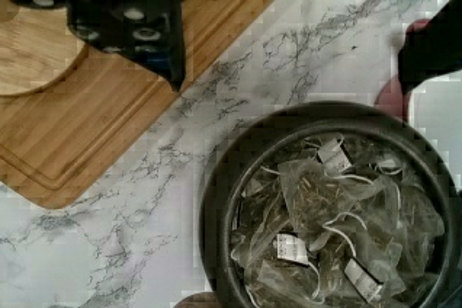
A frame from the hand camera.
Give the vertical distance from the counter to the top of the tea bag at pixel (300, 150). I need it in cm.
13.9 cm
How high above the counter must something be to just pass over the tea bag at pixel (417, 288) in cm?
14.4 cm
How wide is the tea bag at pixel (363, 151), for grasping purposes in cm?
1.7 cm
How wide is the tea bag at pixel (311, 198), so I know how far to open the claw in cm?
3.0 cm
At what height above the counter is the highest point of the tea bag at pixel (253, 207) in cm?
14.7 cm
